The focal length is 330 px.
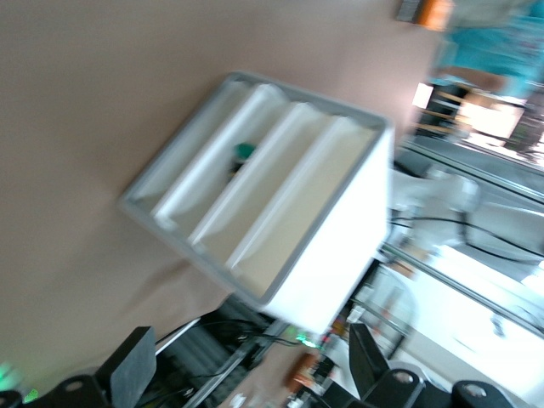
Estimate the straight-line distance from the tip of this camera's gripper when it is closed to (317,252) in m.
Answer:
0.258

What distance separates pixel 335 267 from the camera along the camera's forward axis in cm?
51.0

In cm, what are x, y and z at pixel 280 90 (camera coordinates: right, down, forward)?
(0.9, -17.5, 49.2)

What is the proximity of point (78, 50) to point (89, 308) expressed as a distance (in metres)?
0.400

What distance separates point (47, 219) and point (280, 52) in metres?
0.480

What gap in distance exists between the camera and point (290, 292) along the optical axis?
0.401 meters

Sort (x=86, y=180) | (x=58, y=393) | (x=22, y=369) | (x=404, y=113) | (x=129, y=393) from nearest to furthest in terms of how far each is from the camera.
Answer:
(x=58, y=393) → (x=129, y=393) → (x=86, y=180) → (x=22, y=369) → (x=404, y=113)

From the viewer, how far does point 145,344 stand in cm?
14.0

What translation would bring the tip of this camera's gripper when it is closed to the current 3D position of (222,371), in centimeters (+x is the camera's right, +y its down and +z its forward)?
(-21.3, 63.5, 123.5)

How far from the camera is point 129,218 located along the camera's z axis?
526 mm

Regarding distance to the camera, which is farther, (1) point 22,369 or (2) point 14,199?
(1) point 22,369

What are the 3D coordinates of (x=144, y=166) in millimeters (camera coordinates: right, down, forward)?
(-200, -63, 502)

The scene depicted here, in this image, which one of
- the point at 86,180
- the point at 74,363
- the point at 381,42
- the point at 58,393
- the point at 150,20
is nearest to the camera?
the point at 58,393

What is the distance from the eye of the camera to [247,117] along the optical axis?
504 mm

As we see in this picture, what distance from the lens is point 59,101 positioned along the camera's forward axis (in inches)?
14.71

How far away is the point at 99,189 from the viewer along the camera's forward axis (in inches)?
18.20

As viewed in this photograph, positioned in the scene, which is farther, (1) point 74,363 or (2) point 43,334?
(1) point 74,363

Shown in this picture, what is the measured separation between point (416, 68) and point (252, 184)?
3.628 feet

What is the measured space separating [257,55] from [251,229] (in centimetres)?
34.4

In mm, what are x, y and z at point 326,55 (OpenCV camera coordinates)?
(119, -347, 748)

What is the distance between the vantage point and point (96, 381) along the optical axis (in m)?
0.107

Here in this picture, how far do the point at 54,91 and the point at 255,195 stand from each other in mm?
261

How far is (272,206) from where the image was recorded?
15.94 inches

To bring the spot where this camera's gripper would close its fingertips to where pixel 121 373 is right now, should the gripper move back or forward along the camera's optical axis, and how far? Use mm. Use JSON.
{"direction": "back", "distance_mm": 47}

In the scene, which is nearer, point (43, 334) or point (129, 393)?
point (129, 393)

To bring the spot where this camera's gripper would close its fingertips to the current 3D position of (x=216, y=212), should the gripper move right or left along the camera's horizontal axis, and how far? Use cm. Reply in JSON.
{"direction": "left", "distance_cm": 6.6}

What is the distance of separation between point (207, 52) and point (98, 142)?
210 millimetres
